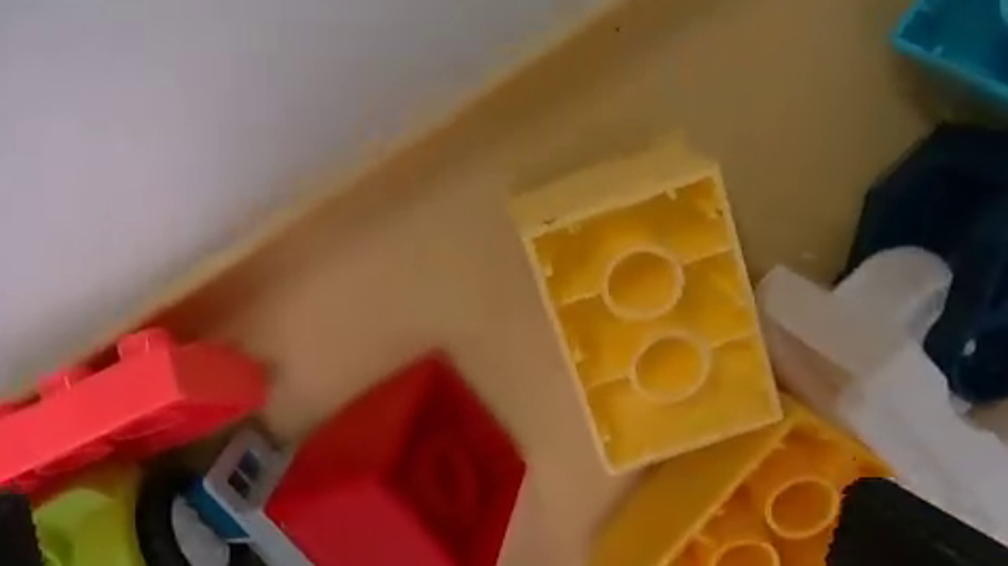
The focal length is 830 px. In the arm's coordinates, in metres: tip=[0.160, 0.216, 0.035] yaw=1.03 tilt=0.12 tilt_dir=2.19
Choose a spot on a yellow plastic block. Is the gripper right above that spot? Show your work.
Yellow plastic block: at (630, 239)
Going straight down, the gripper lands at: (420, 289)
Error right in the picture ≈ 0.033 m
Error up in the picture ≈ 0.019 m
Picture right, in the arm's axes = (cos(yaw), sin(yaw)) = (cos(1.03), sin(1.03)) = (0.515, 0.857)
Picture up, in the arm's axes = (-sin(yaw), cos(yaw)) = (-0.857, 0.515)
Move = error right * picture right + error up * picture up = 0.033 * (0.515, 0.857) + 0.019 * (-0.857, 0.515) = (0.001, 0.038) m
Target = tip + move = (0.160, 0.216) + (0.001, 0.038) = (0.161, 0.254) m
Distance to move = sqrt(0.001^2 + 0.038^2) = 0.038 m
Lined up (within 0.02 m)? 0.038 >= 0.02, so no
